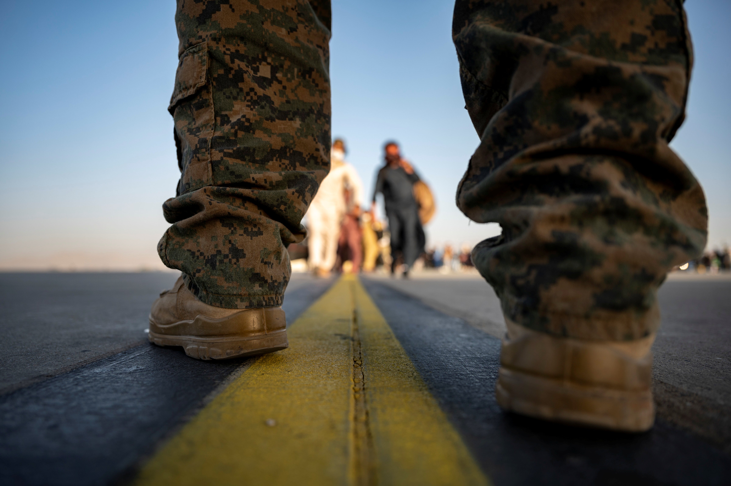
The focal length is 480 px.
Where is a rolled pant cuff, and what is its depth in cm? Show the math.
Pixel: (592, 323)
Edge pixels: (506, 320), (659, 324)
Size in pixels = sqrt((659 - 506)^2 + (324 - 320)^2) = 153 px
Actual size: about 10.3 cm
Distance from the camera = focal length * actual size / size in pixels = 480 * 10.3 / 153 = 32.3 cm
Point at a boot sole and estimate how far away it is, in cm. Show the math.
Pixel: (574, 401)
Edge pixels: (495, 389), (654, 416)
Size in pixels = sqrt((654 - 495)^2 + (416 - 389)^2) = 161 px
Actual size: about 10.6 cm
Distance from the camera = focal length * actual size / size in pixels = 480 * 10.6 / 161 = 31.6 cm
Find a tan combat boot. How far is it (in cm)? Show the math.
Pixel: (576, 379)
Edge pixels: (500, 367), (650, 392)
Size in pixels = sqrt((650 - 500)^2 + (392 - 367)^2) = 152 px
Actual size: about 10.1 cm
Distance from the camera = focal length * actual size / size in pixels = 480 * 10.1 / 152 = 31.9 cm
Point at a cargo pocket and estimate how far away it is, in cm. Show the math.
Pixel: (194, 118)
Edge pixels: (194, 45), (194, 190)
Size in pixels = 190 - 45 = 145 px
Actual size: about 15.8 cm
Distance from the camera = focal length * actual size / size in pixels = 480 * 15.8 / 145 = 52.3 cm
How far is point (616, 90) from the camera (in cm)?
33.1
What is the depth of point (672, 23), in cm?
34.2
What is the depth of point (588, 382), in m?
0.314
